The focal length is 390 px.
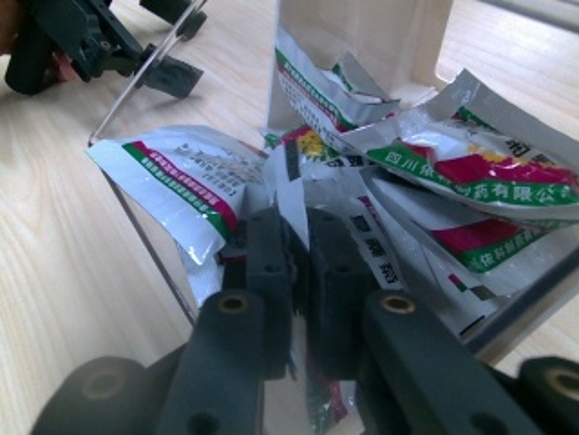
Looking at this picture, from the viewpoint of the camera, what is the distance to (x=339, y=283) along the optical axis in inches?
2.95

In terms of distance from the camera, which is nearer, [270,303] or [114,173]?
[270,303]

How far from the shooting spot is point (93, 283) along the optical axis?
190 millimetres

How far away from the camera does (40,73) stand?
276 mm

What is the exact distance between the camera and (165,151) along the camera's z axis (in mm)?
131

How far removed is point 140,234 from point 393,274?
0.451 feet

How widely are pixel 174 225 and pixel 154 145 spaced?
43 mm

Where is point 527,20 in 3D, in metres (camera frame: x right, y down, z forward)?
(0.170, -0.141, 0.295)

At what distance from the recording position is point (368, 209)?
0.140m

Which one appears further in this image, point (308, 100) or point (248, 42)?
point (248, 42)

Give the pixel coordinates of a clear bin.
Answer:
[145,232]

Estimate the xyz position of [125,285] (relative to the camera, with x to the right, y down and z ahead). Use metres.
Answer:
(-0.081, 0.034, 0.188)

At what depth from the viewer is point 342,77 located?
187 millimetres

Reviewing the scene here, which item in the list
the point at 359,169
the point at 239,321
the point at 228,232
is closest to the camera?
the point at 239,321

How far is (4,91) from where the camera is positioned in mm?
298

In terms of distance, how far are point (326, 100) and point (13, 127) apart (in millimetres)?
251

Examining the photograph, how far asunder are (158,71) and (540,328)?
0.242 meters

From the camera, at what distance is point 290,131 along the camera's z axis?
7.20 inches
